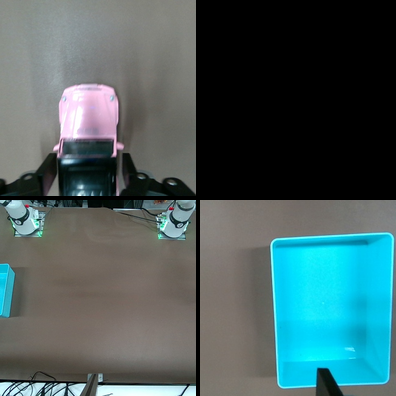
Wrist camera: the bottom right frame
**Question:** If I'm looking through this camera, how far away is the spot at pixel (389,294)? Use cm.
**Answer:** 50.6 cm.

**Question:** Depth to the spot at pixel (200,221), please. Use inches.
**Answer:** 20.5 in.

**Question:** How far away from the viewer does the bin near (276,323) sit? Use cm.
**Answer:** 49.0 cm.

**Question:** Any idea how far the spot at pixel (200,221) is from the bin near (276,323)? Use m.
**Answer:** 0.297 m.

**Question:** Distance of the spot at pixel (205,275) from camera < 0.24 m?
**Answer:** No.

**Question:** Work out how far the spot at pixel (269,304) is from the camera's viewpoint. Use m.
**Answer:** 0.580 m.

